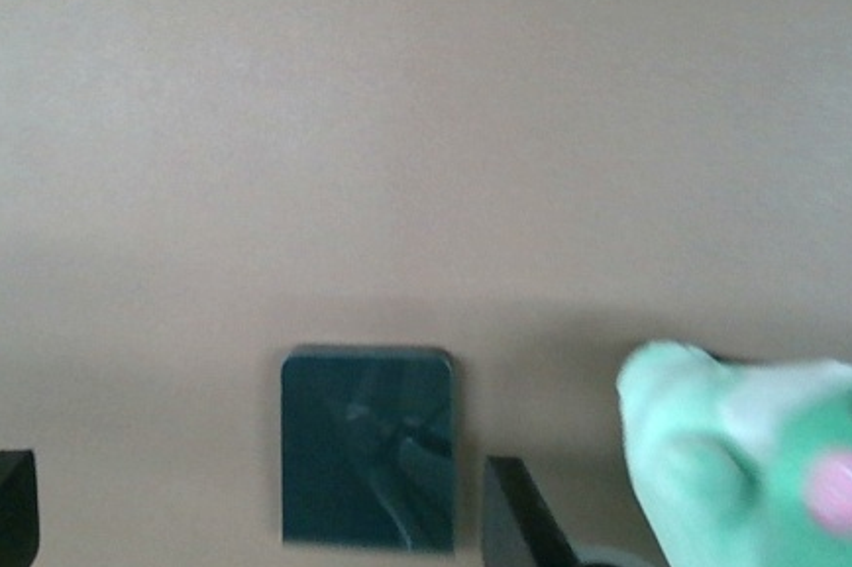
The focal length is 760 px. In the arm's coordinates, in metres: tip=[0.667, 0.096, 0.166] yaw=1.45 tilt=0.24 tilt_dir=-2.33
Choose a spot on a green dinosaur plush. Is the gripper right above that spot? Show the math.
Green dinosaur plush: pixel (786, 479)
Spot straight below the gripper: (360, 346)
Error right in the picture ≈ 0.116 m
Error up in the picture ≈ -0.008 m
Picture right, in the arm's axes = (cos(yaw), sin(yaw)) = (cos(1.45), sin(1.45)) = (0.121, 0.993)
Picture up, in the arm's axes = (-sin(yaw), cos(yaw)) = (-0.993, 0.121)
Move = error right × picture right + error up × picture up = 0.116 × (0.121, 0.993) + (-0.008) × (-0.993, 0.121) = (0.022, 0.114) m
Target = tip + move = (0.667, 0.096) + (0.022, 0.114) = (0.689, 0.210) m
Distance to move = √(0.022² + 0.114²) = 0.116 m
Lined up (within 0.02 m)? 0.116 ≥ 0.02, so no
